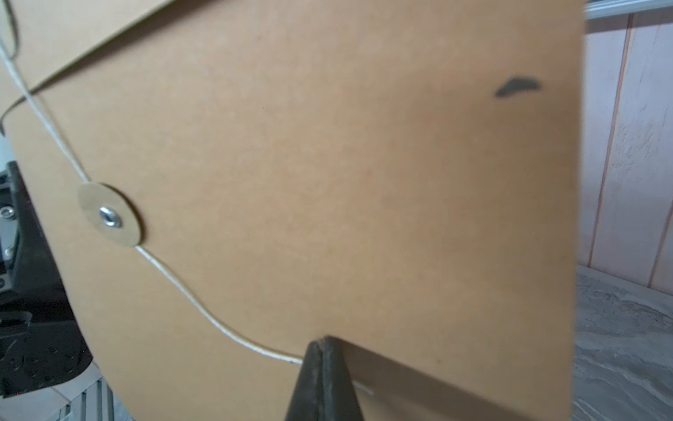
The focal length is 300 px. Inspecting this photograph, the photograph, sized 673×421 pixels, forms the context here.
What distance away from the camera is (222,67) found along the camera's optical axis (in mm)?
66

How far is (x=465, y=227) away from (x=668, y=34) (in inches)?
18.69

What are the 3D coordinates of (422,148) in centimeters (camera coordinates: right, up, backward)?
(1.7, 1.2, -5.9)

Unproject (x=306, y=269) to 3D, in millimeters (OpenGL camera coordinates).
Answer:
(-9, -15, -86)

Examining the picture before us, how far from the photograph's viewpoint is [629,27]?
349 mm

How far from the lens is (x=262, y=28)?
2.29 inches

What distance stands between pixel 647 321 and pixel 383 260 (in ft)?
1.779

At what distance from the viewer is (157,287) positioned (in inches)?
4.71

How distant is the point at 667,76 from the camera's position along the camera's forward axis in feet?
1.154

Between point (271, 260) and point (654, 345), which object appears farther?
point (654, 345)

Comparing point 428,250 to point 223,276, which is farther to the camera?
point 223,276

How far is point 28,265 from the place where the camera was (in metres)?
0.159

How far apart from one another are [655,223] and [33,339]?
0.723 metres

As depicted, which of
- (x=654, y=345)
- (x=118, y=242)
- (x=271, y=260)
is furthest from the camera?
(x=654, y=345)

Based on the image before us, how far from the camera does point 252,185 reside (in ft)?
0.259

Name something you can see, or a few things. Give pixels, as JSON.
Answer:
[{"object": "thin white string", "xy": [193, 299]}]

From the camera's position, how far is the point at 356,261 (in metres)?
0.078

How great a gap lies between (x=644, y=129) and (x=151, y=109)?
0.550 meters
